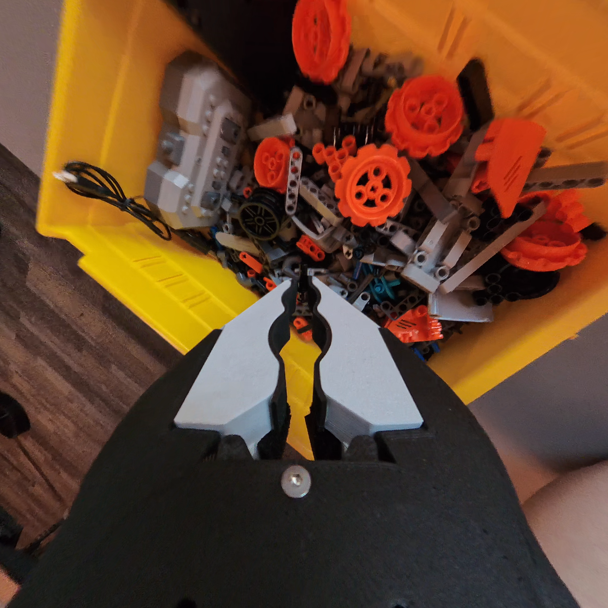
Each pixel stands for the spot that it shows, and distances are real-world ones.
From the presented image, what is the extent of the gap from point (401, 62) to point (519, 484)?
1.106ft

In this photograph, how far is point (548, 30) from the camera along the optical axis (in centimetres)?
8.6

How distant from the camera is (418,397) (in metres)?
0.070

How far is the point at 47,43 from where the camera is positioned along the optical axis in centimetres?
23.2

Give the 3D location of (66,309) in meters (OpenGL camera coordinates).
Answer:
(-1.360, -0.034, -1.462)

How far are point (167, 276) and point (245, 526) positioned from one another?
0.606 ft

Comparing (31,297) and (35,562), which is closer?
(35,562)

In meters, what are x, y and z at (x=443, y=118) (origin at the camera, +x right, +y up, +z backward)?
(0.072, 0.096, -0.132)

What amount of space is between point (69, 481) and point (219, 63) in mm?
3151

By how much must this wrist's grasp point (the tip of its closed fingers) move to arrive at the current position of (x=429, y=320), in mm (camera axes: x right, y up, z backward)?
(88, -26, -24)

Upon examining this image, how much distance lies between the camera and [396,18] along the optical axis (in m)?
0.120

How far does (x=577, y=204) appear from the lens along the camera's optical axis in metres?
0.132

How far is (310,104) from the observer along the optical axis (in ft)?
0.523

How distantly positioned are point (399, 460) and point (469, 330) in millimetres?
171

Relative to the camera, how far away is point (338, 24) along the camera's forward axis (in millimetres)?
130

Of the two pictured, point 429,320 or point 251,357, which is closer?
point 251,357

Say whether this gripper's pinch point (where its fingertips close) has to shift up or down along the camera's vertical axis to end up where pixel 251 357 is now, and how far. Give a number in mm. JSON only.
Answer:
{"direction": "down", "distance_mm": 32}

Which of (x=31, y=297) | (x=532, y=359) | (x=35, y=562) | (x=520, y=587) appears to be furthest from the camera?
(x=31, y=297)

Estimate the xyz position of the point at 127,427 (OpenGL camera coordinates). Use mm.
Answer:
(-44, -31, -64)

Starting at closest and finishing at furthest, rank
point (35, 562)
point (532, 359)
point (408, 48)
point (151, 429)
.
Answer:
point (151, 429), point (408, 48), point (532, 359), point (35, 562)

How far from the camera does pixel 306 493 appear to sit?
49 millimetres

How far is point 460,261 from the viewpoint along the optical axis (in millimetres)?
151

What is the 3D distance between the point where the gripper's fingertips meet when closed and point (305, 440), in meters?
0.100

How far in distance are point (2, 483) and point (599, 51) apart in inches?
173.28

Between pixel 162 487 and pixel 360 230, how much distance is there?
0.485 ft

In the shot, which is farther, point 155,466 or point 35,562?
point 35,562

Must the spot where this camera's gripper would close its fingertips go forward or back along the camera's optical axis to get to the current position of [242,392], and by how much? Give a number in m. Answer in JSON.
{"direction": "back", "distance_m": 0.080}
